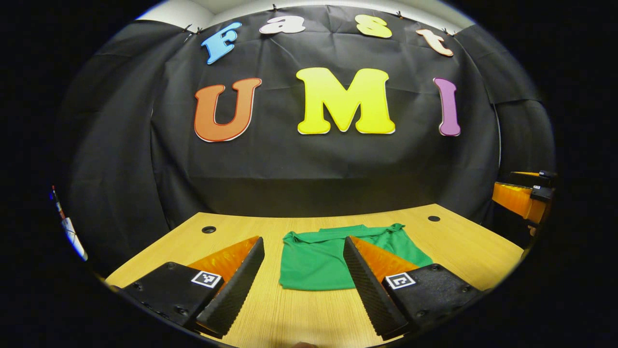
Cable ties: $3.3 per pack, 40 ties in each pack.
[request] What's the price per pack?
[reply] $3.3 per pack
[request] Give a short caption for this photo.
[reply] A two-jawed gripper reaches over a wooden table toward a piece of fabric, with colorful letters on a dark backdrop behind.
[request] Which is closer: pixel 227,136, pixel 393,259? Answer in a sentence.
[reply] Weighing pixel 227,136 against pixel 393,259 for camera distance, the nearer is pixel 393,259.
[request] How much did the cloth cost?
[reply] I can't tell what the cloth cost from the photo.
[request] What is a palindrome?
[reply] A palindrome is a word or phrase that reads the same forwards and backwards, such as "level".
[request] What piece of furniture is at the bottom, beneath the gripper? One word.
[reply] Table
[request] Let me know whether pixel 305,104 is farther from the camera than 900 millimeters. Return a boolean.
[reply] False
[request] Of pixel 327,140 and the green shirt at 316,258, which one is farther from the camera? Answer in a sentence.
[reply] Of the green shirt at 316,258 and pixel 327,140, the more remote from the camera is pixel 327,140.
